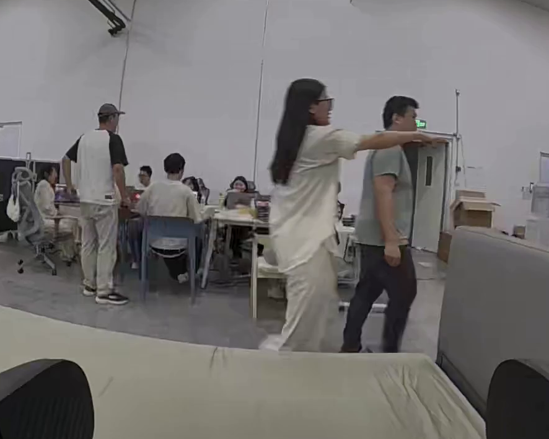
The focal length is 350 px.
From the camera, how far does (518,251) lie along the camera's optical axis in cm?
76.8

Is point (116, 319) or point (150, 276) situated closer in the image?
point (116, 319)

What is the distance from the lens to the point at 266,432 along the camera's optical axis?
80.6 centimetres

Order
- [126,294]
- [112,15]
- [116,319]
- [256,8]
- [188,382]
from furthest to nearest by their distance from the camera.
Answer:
[256,8] → [112,15] → [126,294] → [116,319] → [188,382]

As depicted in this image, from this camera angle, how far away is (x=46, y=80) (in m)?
5.818

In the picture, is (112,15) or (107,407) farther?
(112,15)

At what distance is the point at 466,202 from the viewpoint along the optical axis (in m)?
5.439

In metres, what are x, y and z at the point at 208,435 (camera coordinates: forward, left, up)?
(0.777, 0.169, -0.543)

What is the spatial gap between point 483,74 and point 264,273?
234.81 inches

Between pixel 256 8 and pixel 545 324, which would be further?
pixel 256 8

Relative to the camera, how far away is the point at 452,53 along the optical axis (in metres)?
5.690

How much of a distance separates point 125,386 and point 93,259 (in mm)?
2396

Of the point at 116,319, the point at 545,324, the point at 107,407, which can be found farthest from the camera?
the point at 116,319

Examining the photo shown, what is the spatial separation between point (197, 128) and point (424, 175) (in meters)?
4.460

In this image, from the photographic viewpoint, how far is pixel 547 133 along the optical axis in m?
5.830

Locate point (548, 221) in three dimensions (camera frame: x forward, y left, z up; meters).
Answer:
(3.663, -3.530, -0.068)

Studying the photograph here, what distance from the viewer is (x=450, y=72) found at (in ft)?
18.821

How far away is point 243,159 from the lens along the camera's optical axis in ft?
19.570

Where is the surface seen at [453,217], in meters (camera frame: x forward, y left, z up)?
(5.892, -3.243, 0.000)

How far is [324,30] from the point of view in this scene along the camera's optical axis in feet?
18.726

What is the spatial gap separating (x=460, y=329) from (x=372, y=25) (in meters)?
6.184

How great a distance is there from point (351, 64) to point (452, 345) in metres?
5.713

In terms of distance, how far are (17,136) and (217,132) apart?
14.237 ft
